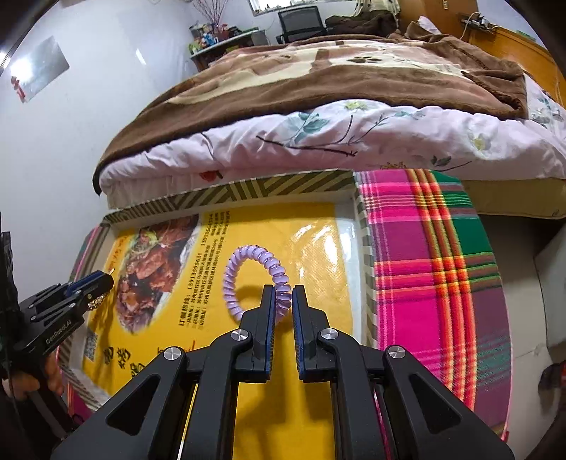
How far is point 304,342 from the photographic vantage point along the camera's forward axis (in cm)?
7.2

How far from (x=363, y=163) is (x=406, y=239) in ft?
0.869

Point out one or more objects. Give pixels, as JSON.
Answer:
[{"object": "hair clip", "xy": [95, 301]}, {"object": "lilac spiral hair tie", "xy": [247, 276]}]

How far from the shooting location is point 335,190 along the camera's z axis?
0.540ft

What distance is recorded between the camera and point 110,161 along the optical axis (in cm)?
53.2

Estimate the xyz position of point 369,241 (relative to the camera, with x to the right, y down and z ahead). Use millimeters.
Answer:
(48, 2, 113)

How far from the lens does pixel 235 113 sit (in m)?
0.452

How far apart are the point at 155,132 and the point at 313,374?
2.354ft

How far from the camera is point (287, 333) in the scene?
131 millimetres

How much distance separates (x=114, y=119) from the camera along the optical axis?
3.326ft

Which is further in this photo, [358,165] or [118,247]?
[358,165]

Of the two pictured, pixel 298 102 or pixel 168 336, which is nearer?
pixel 168 336

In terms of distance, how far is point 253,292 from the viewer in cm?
15.2

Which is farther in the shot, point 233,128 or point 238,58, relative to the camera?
point 238,58

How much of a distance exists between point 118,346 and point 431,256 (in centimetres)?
28.9

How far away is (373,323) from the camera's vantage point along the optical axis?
0.301 feet

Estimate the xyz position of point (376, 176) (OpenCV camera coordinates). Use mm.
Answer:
(88, -57, 184)

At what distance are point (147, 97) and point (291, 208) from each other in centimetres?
189.3
